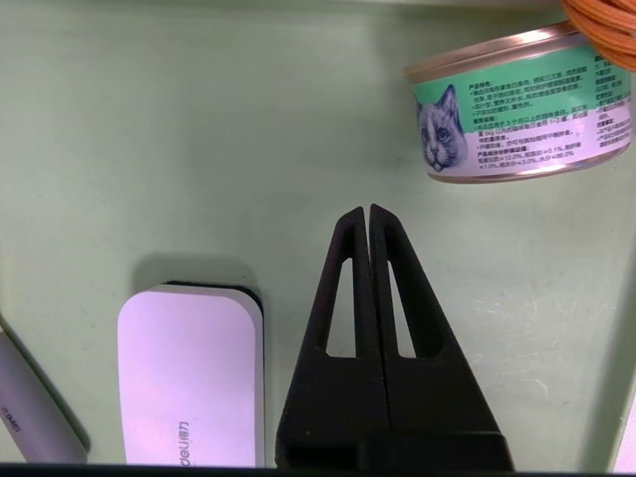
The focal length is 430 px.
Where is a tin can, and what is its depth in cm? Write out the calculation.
Location: (521, 106)
Opposite edges: (510, 36), (538, 177)
Span in the image = √((538 - 510)² + (177 - 36)²) = 144 px
Physical span ≈ 3.7 cm
Depth = focal length × physical span / span in the image = 430 × 3.7 / 144 = 11.0 cm
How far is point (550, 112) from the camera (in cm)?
10.9
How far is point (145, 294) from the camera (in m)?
0.179
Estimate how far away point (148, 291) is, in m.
0.180
